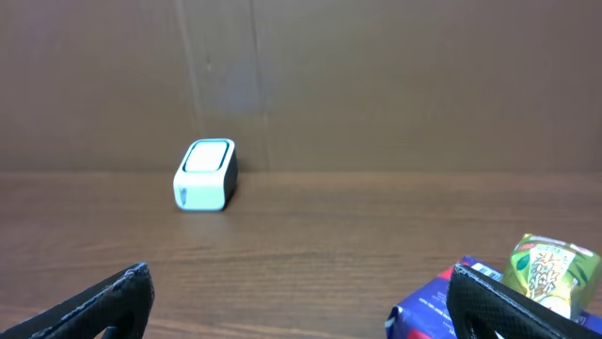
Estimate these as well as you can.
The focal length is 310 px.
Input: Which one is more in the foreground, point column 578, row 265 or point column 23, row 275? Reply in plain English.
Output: Of the two, point column 578, row 265 and point column 23, row 275, the one nearest the camera is point column 578, row 265.
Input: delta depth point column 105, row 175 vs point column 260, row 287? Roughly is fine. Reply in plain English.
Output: Along the optical axis, point column 105, row 175 lies beyond point column 260, row 287 by 347 mm.
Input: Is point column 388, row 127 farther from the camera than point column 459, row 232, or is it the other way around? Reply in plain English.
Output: Seen from the camera, of point column 388, row 127 and point column 459, row 232 the further one is point column 388, row 127.
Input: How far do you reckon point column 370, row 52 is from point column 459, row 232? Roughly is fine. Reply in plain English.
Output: Between point column 370, row 52 and point column 459, row 232, the distance is 329 mm.
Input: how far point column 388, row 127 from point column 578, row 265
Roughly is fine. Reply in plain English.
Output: The distance separating point column 388, row 127 and point column 578, row 265 is roughly 394 mm.
